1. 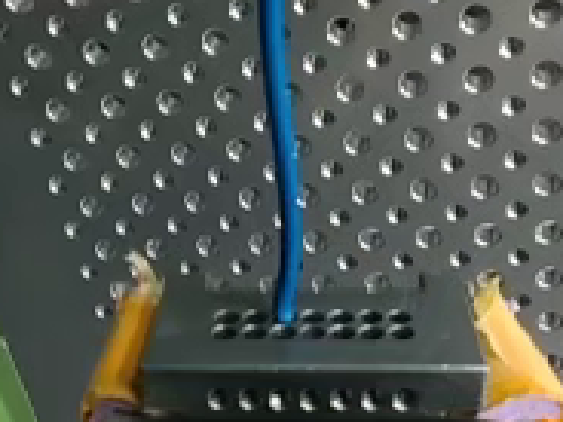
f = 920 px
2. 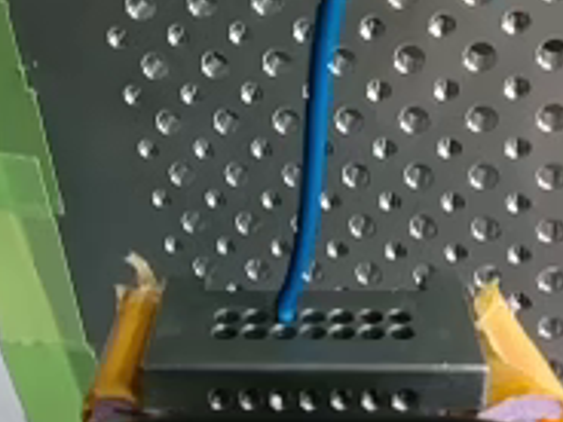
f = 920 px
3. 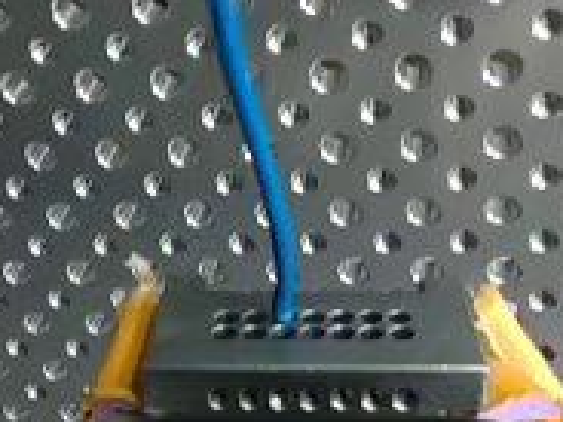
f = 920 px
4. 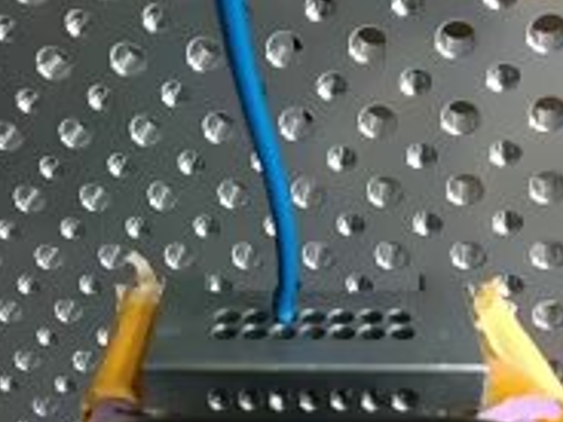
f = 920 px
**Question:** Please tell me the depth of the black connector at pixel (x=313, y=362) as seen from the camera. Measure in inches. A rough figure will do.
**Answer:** ~4 inches

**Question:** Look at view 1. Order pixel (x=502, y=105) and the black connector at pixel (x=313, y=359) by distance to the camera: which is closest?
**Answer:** the black connector at pixel (x=313, y=359)

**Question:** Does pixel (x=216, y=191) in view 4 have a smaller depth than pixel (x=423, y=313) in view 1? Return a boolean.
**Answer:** false

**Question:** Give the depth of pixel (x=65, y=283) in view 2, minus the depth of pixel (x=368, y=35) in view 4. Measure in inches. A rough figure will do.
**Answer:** 5 inches

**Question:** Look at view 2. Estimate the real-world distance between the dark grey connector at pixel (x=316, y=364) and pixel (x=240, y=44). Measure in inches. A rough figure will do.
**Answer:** ~7 inches

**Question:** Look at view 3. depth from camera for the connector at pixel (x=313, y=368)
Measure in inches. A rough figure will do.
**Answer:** ~4 inches

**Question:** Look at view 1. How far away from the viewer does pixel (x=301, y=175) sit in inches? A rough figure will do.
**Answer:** ~12 inches

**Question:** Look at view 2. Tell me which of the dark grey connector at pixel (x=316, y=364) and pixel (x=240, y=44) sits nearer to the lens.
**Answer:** the dark grey connector at pixel (x=316, y=364)

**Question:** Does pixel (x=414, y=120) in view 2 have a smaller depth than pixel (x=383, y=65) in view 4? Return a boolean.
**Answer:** false

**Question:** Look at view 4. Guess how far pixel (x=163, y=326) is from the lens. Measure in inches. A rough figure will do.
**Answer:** ~5 inches

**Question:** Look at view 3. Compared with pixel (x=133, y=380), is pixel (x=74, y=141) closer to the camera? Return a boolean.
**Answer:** false

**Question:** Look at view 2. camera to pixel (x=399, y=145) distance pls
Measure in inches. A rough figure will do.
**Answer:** ~11 inches

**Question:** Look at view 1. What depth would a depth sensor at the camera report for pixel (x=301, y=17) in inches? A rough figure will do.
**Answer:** ~11 inches

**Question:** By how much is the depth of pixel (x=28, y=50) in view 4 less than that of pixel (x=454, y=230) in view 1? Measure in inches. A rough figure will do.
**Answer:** 3 inches

